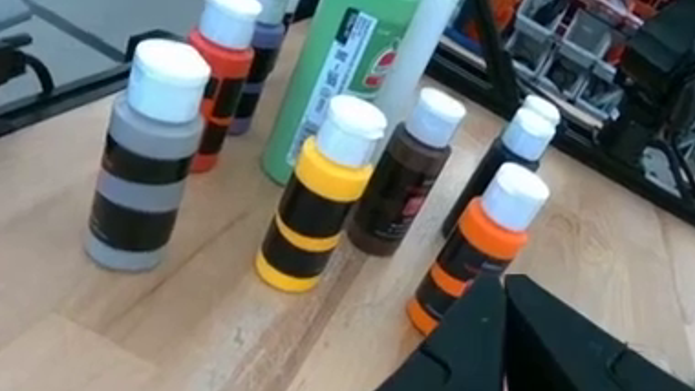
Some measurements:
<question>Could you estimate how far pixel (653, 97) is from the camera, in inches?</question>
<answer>roughly 22.0 inches</answer>
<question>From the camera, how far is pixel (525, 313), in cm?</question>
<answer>roughly 8.3 centimetres</answer>
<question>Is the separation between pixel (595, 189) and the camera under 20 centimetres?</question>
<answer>no</answer>
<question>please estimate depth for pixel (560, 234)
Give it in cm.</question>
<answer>roughly 45.8 centimetres</answer>
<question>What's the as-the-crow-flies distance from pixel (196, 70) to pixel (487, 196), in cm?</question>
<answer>roughly 13.7 centimetres</answer>
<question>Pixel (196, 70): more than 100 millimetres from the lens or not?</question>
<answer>yes</answer>
